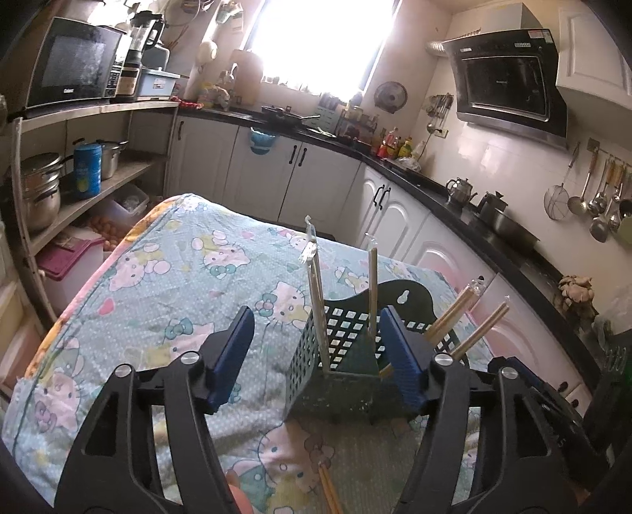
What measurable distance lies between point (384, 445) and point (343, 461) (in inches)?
2.21

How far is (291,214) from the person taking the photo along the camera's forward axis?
1672 mm

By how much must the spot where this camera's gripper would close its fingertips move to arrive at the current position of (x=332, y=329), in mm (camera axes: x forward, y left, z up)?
(115, -18, -46)

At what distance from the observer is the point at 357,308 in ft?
0.763

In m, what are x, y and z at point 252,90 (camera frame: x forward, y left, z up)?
(1.582, 0.504, 1.285)

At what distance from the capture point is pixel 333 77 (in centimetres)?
172.1

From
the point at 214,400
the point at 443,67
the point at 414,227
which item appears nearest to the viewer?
the point at 214,400

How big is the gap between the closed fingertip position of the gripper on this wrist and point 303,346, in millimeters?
111

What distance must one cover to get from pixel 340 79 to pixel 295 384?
7.367 ft

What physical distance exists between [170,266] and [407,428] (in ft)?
1.382

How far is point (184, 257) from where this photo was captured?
14.69 inches

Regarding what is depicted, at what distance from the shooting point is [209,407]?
0.200 feet

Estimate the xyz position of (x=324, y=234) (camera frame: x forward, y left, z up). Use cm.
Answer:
(178.0, -6.5, 13.1)

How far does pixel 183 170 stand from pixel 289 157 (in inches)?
27.91

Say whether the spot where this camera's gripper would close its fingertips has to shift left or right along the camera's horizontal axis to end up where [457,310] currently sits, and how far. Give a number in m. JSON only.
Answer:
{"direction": "right", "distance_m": 0.138}

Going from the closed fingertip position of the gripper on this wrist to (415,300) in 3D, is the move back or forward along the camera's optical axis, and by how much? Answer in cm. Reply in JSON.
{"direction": "forward", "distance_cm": 10.4}

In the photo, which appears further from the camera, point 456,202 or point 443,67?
point 443,67

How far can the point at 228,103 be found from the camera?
1489 mm

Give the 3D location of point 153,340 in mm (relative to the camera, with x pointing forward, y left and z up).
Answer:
(231, 195, -105)

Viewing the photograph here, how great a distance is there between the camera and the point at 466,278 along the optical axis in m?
0.628

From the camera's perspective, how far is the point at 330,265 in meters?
0.513

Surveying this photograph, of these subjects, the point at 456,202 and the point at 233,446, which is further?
the point at 456,202

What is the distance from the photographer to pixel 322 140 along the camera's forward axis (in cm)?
143.2

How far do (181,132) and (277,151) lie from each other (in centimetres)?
64.9

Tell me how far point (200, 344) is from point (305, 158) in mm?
1405

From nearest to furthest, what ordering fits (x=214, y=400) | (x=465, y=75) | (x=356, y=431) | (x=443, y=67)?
(x=214, y=400)
(x=356, y=431)
(x=465, y=75)
(x=443, y=67)
